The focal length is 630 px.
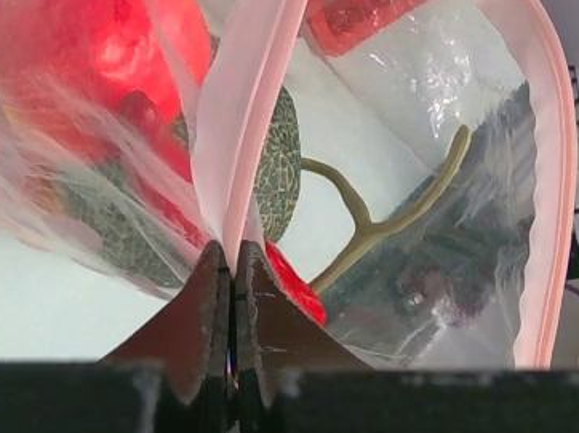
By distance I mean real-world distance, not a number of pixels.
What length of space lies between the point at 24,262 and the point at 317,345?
33.0 centimetres

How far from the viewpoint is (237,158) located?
0.437ft

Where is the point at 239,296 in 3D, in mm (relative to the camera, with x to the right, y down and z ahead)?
(-9, 14, 110)

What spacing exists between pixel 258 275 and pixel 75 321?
318 millimetres

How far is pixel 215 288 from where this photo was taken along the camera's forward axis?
111mm

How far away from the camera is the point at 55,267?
1.261ft

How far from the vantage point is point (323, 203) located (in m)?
0.529

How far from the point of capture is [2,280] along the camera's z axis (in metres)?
0.364

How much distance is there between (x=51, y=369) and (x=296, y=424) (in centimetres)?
1.3

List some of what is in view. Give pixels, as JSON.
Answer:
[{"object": "upright bag", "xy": [427, 80]}]

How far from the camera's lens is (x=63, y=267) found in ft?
1.274

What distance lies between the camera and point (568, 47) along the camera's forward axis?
32.31 inches

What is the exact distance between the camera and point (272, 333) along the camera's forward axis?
0.091 metres

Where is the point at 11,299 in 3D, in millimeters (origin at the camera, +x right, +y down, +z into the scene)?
(-171, 51, 370)
